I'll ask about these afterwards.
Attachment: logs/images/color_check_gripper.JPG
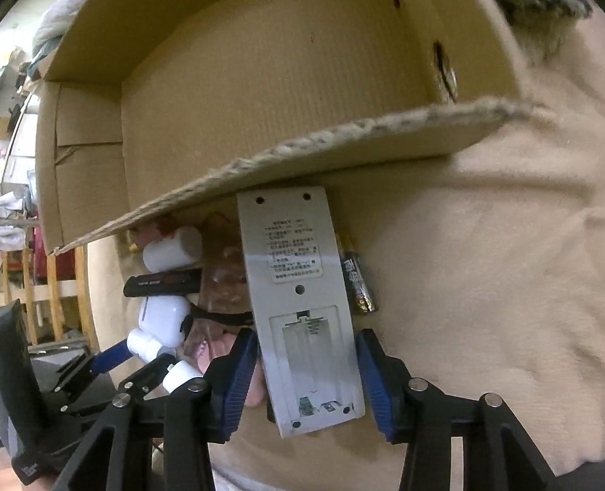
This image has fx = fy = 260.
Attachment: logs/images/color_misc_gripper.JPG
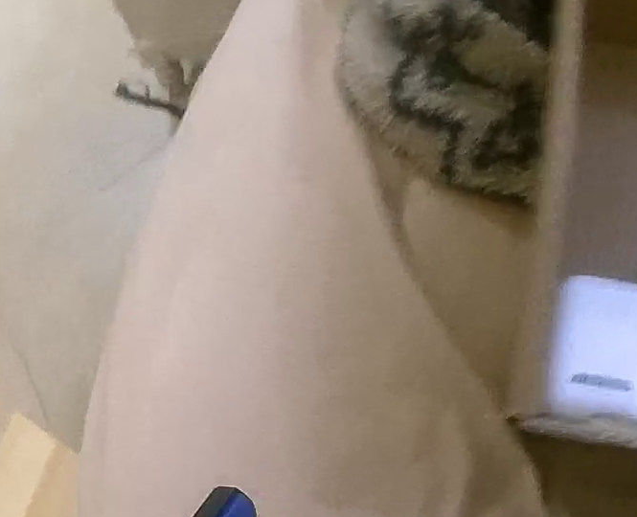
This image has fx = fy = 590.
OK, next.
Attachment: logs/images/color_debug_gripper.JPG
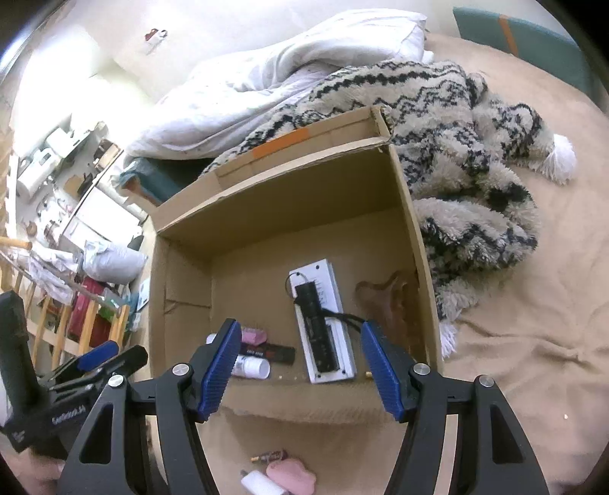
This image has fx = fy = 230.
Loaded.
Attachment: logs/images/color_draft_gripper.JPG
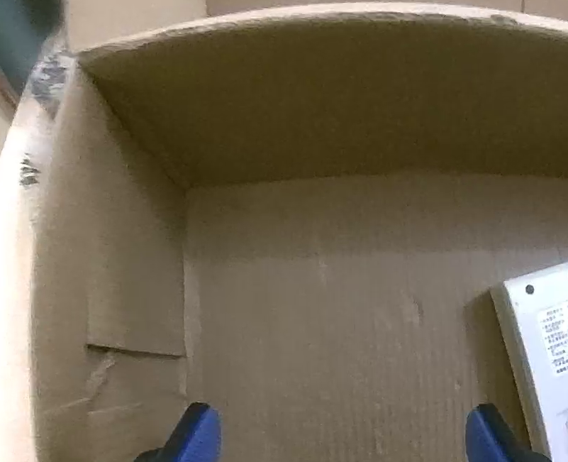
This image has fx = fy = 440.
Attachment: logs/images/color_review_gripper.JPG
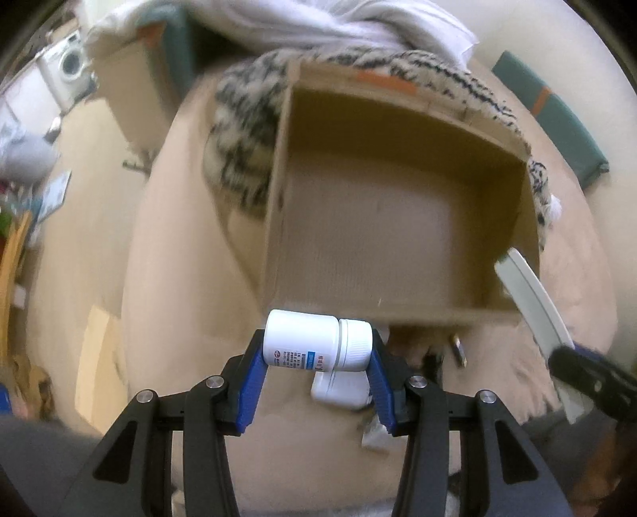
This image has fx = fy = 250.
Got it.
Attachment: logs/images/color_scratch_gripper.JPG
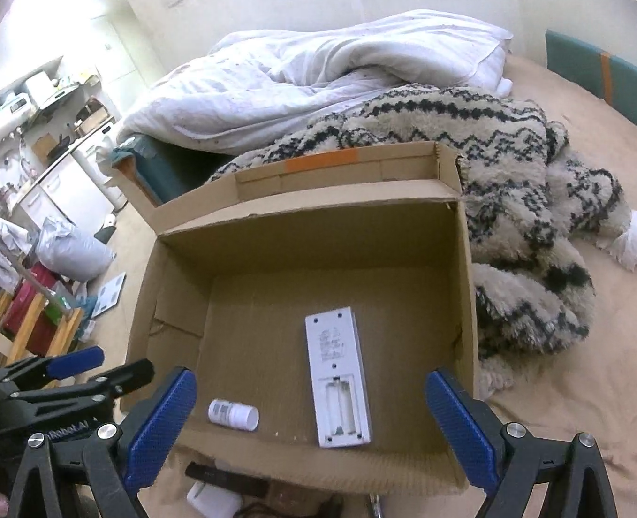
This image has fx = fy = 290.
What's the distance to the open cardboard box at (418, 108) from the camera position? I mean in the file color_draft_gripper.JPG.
About 5.8 inches.
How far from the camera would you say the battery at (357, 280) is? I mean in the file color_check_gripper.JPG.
The camera is 4.0 inches from the battery at (357, 280).
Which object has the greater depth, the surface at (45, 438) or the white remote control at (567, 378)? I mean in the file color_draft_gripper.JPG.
The white remote control at (567, 378) is further.
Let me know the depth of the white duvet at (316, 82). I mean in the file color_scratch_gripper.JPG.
24.3 inches or so.
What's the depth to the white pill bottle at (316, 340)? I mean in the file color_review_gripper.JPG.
About 3.8 inches.
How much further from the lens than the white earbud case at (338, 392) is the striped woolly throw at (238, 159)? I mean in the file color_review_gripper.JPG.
The striped woolly throw at (238, 159) is farther by 1.4 inches.
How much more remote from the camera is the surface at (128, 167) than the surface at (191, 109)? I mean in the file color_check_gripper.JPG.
2.0 inches.
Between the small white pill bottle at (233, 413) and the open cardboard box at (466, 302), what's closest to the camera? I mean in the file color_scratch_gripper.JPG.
The open cardboard box, it seems.
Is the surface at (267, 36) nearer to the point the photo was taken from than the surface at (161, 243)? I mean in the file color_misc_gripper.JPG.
No.
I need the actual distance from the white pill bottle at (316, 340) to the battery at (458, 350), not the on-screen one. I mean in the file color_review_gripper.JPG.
9.4 inches or so.
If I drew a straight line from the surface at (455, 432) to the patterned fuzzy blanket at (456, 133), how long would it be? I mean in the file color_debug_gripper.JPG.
Just about 12.4 inches.
